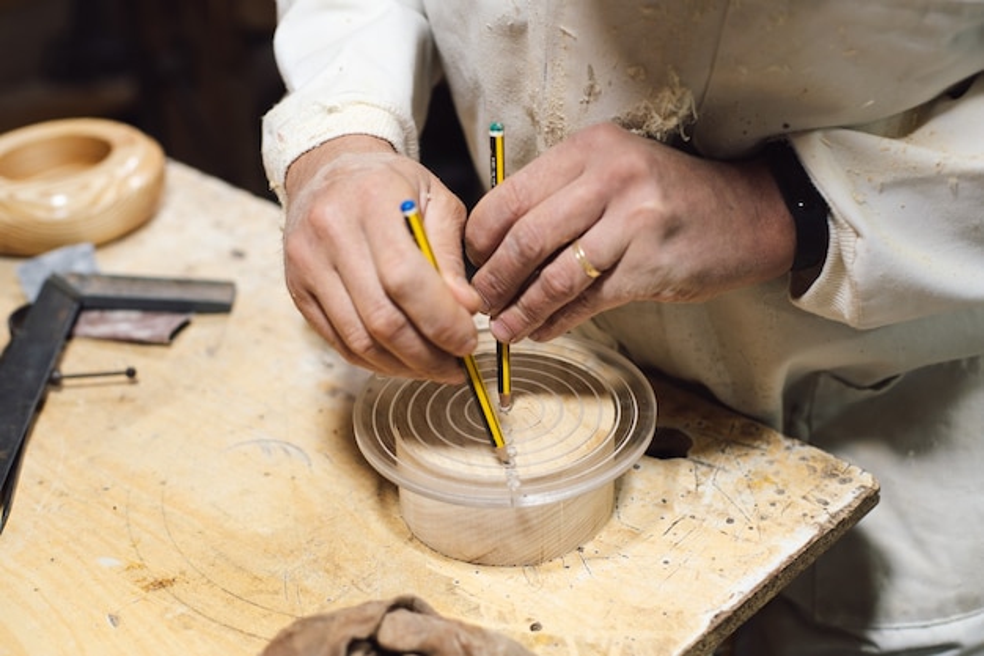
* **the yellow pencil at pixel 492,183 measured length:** 15 cm
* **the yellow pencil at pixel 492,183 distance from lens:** 83 cm
